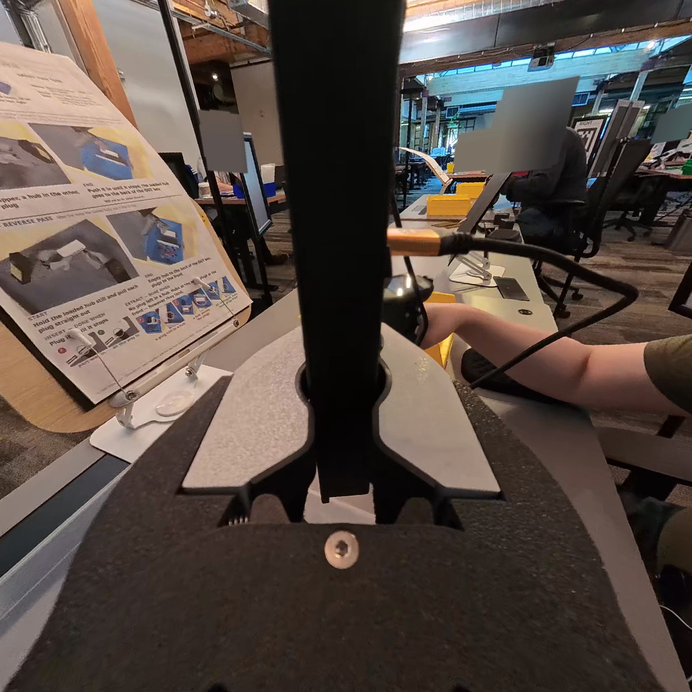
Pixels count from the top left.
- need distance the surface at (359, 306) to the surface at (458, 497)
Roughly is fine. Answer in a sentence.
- The distance is about 2 inches.
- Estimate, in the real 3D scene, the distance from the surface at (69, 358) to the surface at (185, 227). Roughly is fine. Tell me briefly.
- Best guess: 10 inches.
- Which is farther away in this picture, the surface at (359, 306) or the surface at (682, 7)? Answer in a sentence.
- The farther one is the surface at (682, 7).
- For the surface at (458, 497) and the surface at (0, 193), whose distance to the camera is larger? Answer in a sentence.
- It would be the surface at (0, 193).
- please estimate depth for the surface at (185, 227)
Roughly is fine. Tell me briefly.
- Depth: 18 inches.
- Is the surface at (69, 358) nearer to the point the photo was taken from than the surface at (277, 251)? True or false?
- True
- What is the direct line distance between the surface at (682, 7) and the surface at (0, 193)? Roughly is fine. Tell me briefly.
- Straight line: 275 inches.
